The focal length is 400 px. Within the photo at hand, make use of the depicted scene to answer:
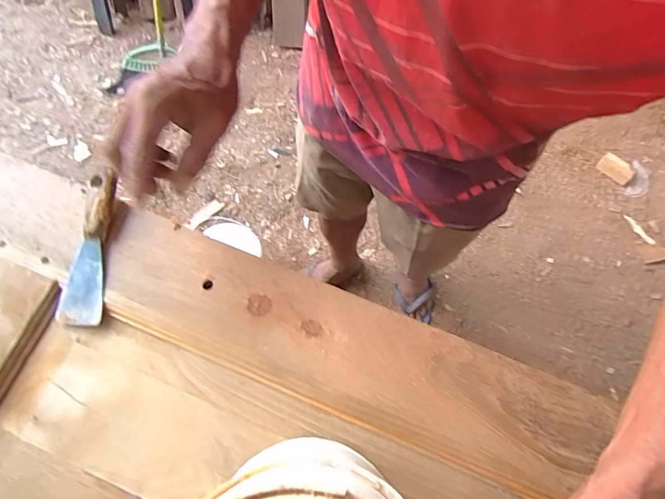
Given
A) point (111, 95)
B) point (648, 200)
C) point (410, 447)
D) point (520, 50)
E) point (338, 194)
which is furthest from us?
point (111, 95)

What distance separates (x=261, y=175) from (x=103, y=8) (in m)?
0.888

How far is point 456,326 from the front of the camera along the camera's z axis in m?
1.194

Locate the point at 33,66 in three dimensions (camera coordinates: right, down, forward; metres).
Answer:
(-1.142, -0.701, 1.540)

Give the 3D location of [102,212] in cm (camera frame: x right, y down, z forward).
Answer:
(-24.0, -3.8, 42.1)

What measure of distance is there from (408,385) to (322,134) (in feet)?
1.161

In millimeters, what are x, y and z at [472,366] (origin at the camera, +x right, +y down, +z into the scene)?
(137, 114, 394)

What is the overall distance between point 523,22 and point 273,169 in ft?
3.902

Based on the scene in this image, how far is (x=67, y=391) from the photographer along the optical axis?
39.2 cm

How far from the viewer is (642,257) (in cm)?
125.9

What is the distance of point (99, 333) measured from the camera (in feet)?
1.353

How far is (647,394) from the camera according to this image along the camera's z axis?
0.297 metres

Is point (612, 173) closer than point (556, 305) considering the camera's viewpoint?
No

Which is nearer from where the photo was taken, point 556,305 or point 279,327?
point 279,327

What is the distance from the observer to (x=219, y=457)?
378mm

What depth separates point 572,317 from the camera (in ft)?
3.940

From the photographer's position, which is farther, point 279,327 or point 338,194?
point 338,194

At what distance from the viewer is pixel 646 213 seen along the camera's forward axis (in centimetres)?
130.7

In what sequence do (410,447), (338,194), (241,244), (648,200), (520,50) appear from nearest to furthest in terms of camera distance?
(520,50)
(410,447)
(338,194)
(241,244)
(648,200)

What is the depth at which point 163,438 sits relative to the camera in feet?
1.252

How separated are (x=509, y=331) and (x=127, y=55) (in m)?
1.630

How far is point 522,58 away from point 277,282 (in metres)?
0.287

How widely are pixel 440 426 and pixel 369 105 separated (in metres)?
0.320
